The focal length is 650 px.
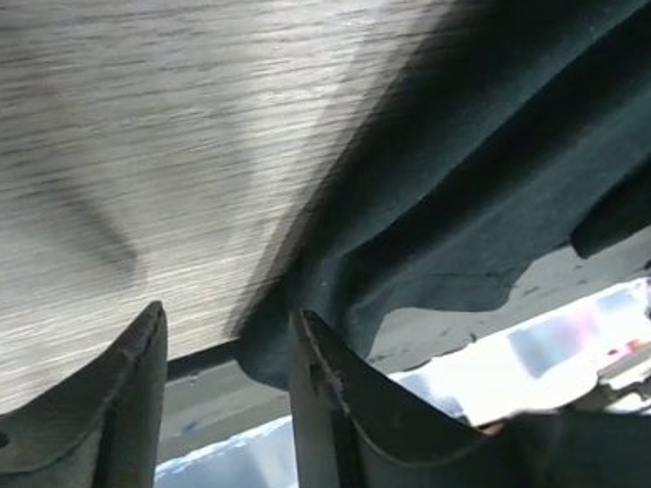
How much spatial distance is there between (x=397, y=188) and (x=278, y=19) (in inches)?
2.04

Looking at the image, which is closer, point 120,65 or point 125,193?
point 120,65

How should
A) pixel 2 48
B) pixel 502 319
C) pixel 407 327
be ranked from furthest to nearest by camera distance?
pixel 502 319
pixel 407 327
pixel 2 48

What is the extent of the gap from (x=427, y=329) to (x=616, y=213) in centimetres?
10.5

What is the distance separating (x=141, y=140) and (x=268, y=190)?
0.04 metres

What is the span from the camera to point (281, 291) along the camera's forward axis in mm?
189

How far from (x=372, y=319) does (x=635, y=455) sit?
0.518ft

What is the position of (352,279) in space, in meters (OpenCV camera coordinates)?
(0.007, 0.009, 0.175)

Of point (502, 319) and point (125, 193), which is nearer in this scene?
point (125, 193)

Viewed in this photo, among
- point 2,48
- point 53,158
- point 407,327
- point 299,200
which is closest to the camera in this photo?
point 2,48

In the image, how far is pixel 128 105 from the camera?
97 mm

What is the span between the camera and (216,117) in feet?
0.36

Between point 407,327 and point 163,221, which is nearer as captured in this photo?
point 163,221

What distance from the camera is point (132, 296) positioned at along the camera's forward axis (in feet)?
0.50

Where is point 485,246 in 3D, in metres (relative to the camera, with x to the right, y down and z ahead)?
(0.052, 0.001, 0.221)

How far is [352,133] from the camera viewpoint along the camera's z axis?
13.8 centimetres

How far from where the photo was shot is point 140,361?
0.11 m

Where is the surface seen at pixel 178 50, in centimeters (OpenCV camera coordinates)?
(-2.1, -2.8, 9.3)

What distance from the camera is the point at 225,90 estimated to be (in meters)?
0.11

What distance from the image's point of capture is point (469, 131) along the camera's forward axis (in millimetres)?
125

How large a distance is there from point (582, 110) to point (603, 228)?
142 millimetres

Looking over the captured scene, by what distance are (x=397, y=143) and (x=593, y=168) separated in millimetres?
105

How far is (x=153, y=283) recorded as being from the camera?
0.502 ft
